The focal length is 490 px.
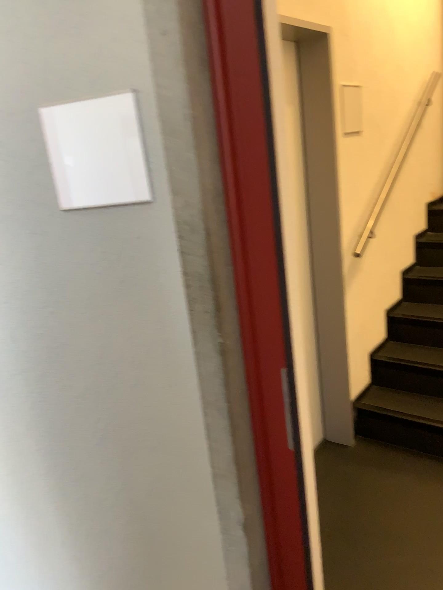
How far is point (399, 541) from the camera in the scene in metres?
1.95

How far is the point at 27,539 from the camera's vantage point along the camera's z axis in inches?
55.2

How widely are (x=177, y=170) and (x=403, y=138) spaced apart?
97.8 inches

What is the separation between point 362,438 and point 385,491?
0.42 meters

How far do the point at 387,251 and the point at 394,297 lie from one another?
1.01 ft

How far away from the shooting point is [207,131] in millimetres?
976

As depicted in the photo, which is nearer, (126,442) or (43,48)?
(43,48)

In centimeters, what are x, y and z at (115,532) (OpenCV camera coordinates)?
(-28, 65, 130)

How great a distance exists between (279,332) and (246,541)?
1.71 ft

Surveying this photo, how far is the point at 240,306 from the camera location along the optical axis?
1092 millimetres

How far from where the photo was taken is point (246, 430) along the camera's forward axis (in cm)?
115

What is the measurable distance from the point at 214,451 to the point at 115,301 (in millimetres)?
404

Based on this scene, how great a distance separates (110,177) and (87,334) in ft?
1.21

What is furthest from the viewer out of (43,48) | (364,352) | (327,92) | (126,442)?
(364,352)

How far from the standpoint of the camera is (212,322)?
1.02m

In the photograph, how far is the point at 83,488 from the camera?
129cm

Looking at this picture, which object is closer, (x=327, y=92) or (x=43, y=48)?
(x=43, y=48)

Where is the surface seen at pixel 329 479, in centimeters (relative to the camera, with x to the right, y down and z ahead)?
(52, 91, 235)

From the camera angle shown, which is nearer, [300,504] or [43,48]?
[43,48]

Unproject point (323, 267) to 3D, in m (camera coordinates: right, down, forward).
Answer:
(0.50, -0.10, 2.40)

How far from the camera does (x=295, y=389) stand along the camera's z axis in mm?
1178

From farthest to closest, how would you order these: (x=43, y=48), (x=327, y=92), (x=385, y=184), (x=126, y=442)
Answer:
(x=385, y=184)
(x=327, y=92)
(x=126, y=442)
(x=43, y=48)

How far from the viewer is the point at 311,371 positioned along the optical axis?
2.54 m
